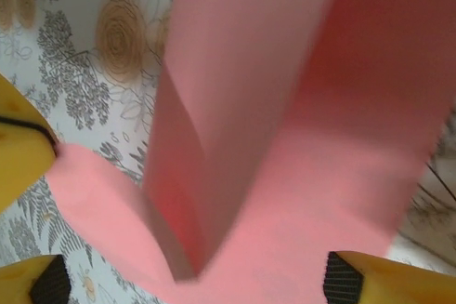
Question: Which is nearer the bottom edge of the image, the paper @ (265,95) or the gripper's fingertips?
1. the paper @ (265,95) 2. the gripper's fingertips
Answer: 2

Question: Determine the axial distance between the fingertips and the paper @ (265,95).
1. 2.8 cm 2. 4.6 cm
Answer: 2

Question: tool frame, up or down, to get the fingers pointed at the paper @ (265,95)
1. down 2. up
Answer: 2

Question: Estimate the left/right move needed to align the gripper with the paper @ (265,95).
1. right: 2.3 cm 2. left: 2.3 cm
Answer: 1

